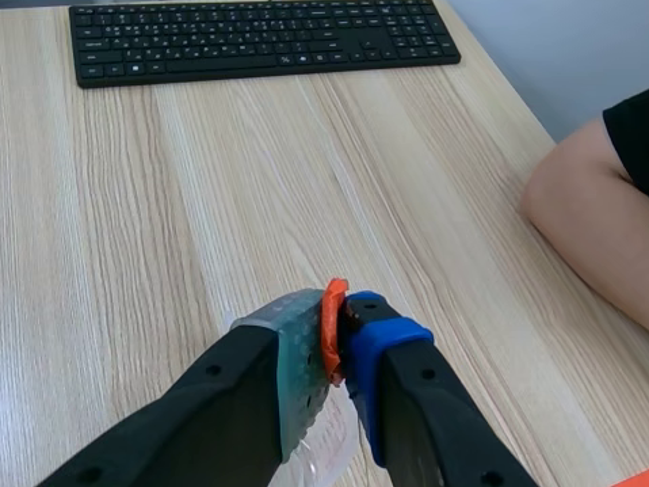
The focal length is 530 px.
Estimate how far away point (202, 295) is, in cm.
40.9
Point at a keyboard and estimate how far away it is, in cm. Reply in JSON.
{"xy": [133, 44], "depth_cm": 53.2}
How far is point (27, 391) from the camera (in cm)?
35.0
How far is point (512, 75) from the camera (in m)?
0.75
